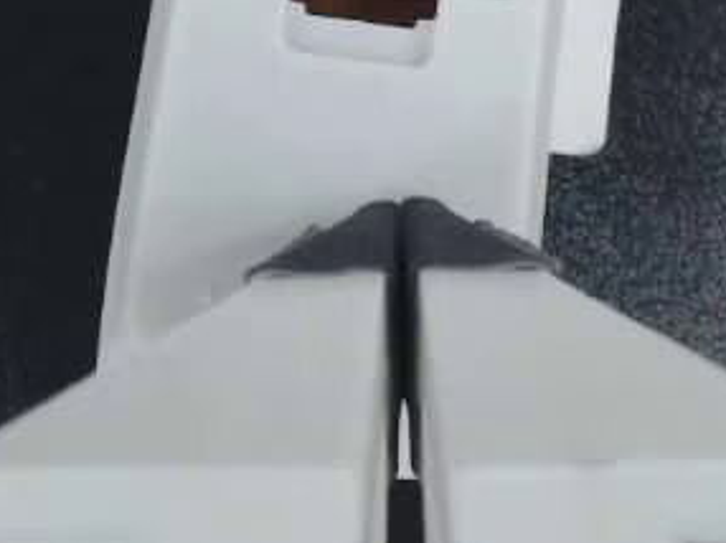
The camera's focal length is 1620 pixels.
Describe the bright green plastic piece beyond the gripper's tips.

The plastic piece there is white, not green.

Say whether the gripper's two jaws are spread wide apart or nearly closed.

The gripper's jaws are nearly closed, with only a narrow gap between them.

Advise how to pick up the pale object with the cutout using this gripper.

Open the jaws first, then grip it gently by a raised side edge to avoid bending it.

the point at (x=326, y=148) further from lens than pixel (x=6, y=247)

Nope.

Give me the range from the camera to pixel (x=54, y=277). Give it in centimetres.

18.9 cm.

